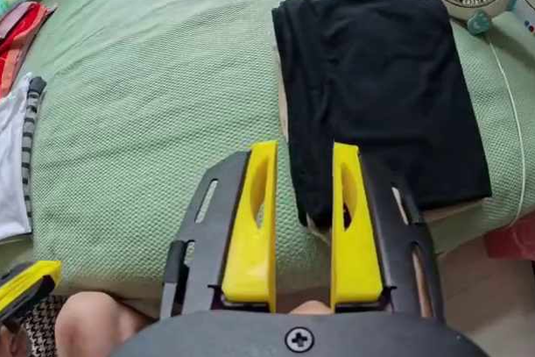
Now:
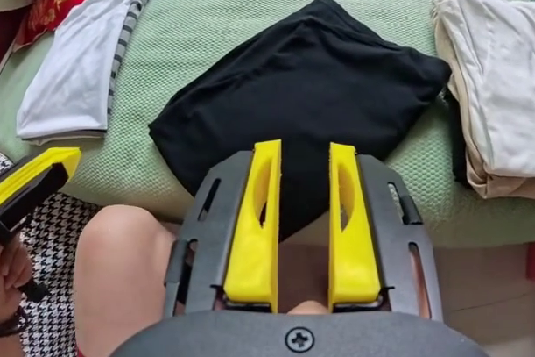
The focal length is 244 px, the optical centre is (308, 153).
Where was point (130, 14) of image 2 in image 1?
[27, 120]
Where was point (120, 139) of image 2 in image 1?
[43, 239]
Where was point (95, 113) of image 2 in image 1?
[20, 219]
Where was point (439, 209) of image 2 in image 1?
[303, 256]
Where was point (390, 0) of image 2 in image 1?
[241, 41]
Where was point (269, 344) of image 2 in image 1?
on the gripper
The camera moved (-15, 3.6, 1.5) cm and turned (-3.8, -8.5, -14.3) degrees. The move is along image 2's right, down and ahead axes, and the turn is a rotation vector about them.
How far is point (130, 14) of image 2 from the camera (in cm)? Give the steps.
Match in image 1: (27, 120)
Lens distortion: too large to triangulate
Depth by eye ≈ 33.5 cm
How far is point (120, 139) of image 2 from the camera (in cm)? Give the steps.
Match in image 1: (43, 239)
Lens distortion: too large to triangulate
Depth by eye ≈ 30.9 cm
